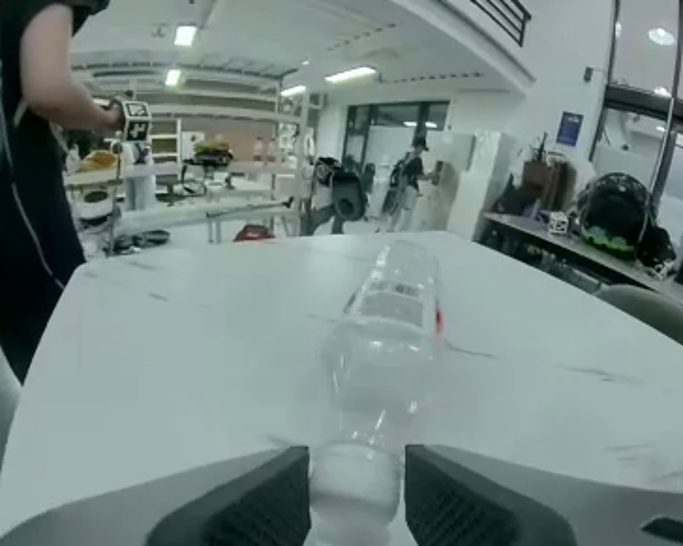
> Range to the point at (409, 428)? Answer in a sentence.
The point at (409, 428) lies at roughly 14.1 cm from the camera.
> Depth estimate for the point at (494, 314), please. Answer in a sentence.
The distance between the lens and the point at (494, 314) is 28.7 cm.
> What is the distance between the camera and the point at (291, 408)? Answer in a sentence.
Seen from the camera, the point at (291, 408) lies at a depth of 14.8 cm.
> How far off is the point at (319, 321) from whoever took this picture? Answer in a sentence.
The camera depth at the point at (319, 321) is 23.5 cm.
